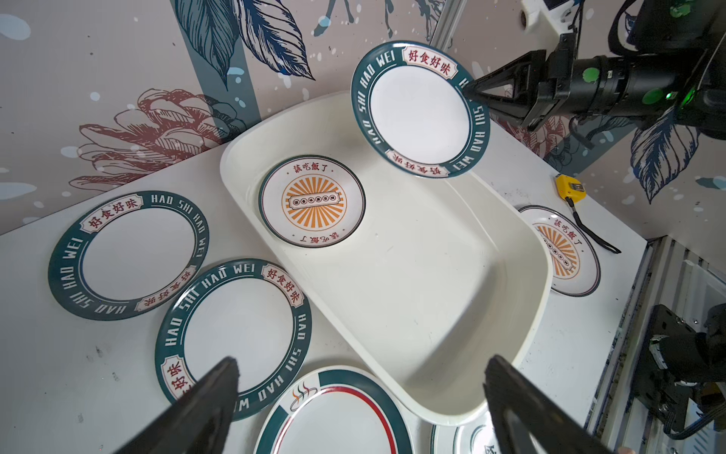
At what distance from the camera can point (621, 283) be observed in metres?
0.50

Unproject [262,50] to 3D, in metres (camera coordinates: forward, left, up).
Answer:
(0.446, 0.172, 0.280)

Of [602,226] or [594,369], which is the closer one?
[594,369]

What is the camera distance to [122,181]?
419mm

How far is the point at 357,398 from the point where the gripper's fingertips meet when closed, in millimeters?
273

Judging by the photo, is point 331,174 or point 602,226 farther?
point 602,226

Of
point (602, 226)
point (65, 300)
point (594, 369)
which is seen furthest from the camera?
point (602, 226)

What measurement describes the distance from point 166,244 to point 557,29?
555 mm

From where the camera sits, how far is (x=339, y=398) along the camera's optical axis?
31.6 cm

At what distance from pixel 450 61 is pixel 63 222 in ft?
1.89

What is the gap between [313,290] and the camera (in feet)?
0.95

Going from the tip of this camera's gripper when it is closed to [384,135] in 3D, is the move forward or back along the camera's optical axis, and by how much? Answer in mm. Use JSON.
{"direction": "forward", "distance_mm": 198}

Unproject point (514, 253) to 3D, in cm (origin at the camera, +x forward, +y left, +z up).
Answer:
(42.8, -25.7, -4.9)

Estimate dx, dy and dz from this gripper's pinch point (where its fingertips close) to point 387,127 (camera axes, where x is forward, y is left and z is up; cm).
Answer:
(20.5, -3.0, 15.4)

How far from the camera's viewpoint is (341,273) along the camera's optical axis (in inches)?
15.69

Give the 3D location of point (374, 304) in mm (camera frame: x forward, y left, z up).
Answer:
(384, -20, -116)

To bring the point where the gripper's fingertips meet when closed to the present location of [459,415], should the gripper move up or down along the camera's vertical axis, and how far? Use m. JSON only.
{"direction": "down", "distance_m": 0.132}

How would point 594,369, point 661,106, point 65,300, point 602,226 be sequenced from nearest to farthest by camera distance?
point 661,106 < point 65,300 < point 594,369 < point 602,226

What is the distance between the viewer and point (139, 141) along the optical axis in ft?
1.32

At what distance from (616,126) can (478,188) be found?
1.350 feet

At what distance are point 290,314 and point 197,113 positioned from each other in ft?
1.17

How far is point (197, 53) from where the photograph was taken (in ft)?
1.25

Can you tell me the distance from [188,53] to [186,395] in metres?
0.46

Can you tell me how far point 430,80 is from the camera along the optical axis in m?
0.34

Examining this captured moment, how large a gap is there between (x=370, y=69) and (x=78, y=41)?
338 mm

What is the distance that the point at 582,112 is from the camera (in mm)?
292

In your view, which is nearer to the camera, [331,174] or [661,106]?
[661,106]
